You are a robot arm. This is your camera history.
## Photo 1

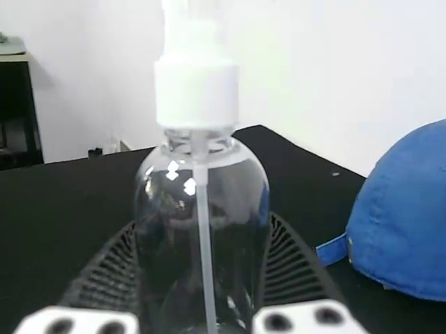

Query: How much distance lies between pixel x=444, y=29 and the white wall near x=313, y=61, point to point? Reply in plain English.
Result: Straight line: 0.182 m.
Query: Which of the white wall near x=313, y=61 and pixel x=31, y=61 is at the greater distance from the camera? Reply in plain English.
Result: Probably pixel x=31, y=61.
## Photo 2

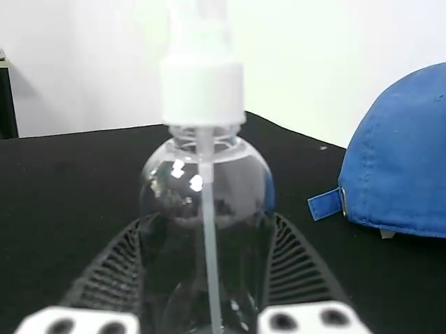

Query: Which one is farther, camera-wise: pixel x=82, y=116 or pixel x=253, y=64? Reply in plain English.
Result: The more distant is pixel x=82, y=116.
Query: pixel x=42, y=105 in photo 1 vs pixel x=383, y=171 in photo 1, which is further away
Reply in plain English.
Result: Pixel x=42, y=105 in photo 1 is deeper.
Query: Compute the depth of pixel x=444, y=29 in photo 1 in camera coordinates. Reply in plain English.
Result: Looks like 0.349 m.
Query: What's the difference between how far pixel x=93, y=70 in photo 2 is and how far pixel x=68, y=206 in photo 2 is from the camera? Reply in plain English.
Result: Pixel x=93, y=70 in photo 2 sits 0.839 m further back.
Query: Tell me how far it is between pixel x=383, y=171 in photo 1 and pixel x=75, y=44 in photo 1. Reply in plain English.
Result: Estimated: 1.375 m.
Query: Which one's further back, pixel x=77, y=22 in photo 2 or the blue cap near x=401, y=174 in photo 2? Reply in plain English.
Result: Pixel x=77, y=22 in photo 2 is more distant.
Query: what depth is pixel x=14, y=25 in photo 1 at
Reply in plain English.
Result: Approximately 1.323 m.
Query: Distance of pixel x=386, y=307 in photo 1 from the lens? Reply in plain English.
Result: I'd say 0.244 m.
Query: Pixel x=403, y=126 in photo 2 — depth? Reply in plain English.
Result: Close to 0.226 m.
